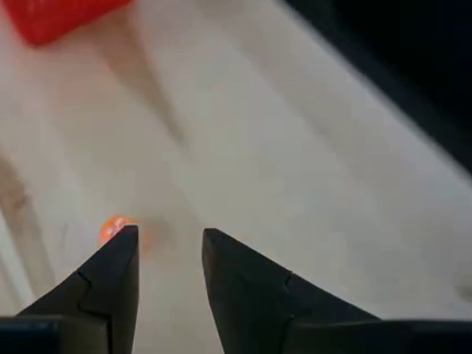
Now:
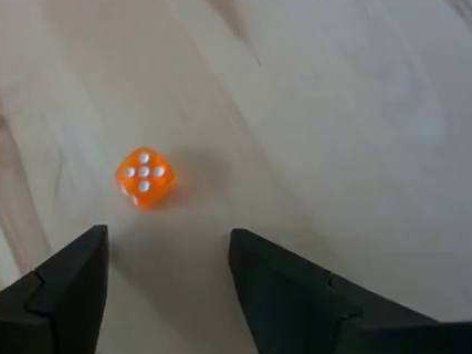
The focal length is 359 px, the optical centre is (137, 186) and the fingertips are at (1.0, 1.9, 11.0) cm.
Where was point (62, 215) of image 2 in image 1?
[66, 264]
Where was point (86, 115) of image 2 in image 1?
[82, 195]
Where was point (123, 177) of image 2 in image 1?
[104, 235]
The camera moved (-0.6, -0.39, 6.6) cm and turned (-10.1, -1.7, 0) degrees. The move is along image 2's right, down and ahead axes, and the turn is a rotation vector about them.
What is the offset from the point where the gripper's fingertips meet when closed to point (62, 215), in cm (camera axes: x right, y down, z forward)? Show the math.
Same point in image 1: (66, 264)
Lens distortion: small, but the parallax is too slight for a reliable depth
Estimated depth ≈ 11.8 cm
Right of the camera = (x - centre x) * depth / focal length = (62 - 137) * 11.8 / 359 = -2.5 cm
Down from the camera = (y - centre y) * depth / focal length = (215 - 186) * 11.8 / 359 = 1.0 cm
Offset = (right, down, depth) - fingertips = (-2.5, 1.0, 11.8) - (1.0, 1.9, 11.0) = (-3.5, -0.9, 0.8) cm
Is that point where the fingertips would close? maybe
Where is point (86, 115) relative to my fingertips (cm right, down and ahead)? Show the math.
Same point in image 1: (82, 195)
Lens distortion: small, but the parallax is too slight for a reliable depth
Estimated depth ≈ 12.7 cm
Right of the camera = (x - centre x) * depth / focal length = (86 - 137) * 12.7 / 359 = -1.8 cm
Down from the camera = (y - centre y) * depth / focal length = (115 - 186) * 12.7 / 359 = -2.5 cm
Offset = (right, down, depth) - fingertips = (-1.8, -2.5, 12.7) - (1.0, 1.9, 11.0) = (-2.8, -4.4, 1.7) cm
Is that point where the fingertips would close? no
